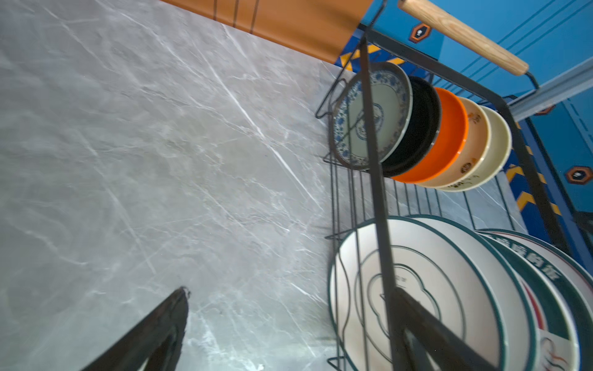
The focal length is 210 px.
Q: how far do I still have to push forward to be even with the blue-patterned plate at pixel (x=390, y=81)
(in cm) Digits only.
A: 25.6
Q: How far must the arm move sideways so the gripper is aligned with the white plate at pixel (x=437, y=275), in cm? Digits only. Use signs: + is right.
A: 15.4
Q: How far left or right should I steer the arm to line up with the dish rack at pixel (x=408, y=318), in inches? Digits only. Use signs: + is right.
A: 1.9
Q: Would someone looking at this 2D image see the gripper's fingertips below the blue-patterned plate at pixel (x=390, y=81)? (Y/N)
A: Y.
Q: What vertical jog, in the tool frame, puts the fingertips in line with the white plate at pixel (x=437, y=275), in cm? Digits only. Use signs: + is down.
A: 8.7
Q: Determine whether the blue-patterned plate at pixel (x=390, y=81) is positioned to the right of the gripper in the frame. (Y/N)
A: Y.
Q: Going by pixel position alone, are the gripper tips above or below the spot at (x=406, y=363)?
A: Above.
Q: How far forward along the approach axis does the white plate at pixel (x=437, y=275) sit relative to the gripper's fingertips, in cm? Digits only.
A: 8.7
